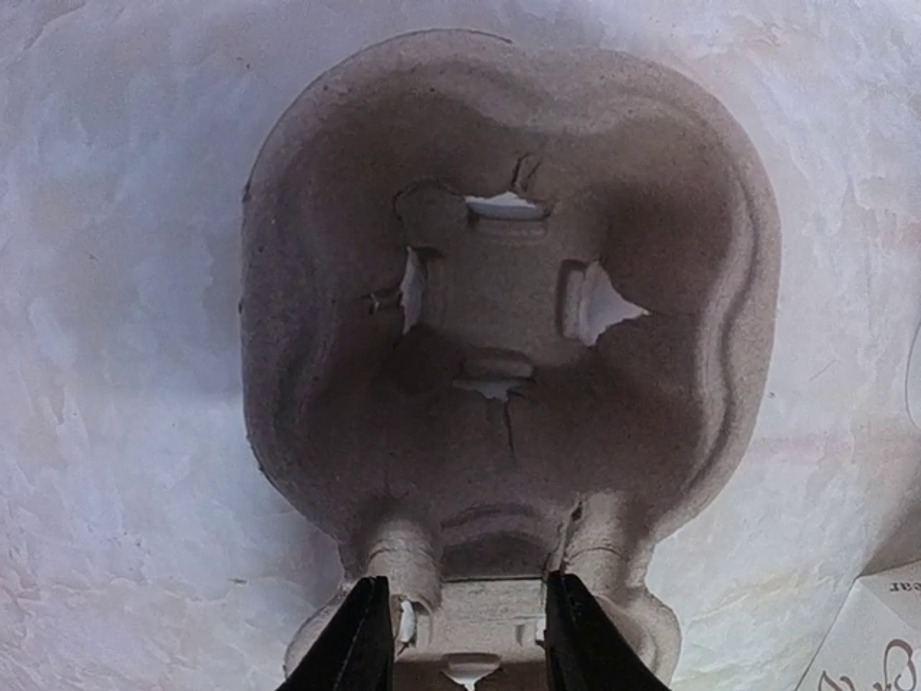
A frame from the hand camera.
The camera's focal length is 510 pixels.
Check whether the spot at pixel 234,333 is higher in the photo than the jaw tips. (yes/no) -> yes
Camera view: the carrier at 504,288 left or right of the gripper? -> right
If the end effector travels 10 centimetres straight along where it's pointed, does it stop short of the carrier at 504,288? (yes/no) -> no
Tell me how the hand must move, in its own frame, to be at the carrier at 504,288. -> right 1.0 centimetres / up 4.3 centimetres / forward 6.2 centimetres
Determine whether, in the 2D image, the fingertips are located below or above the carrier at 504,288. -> below
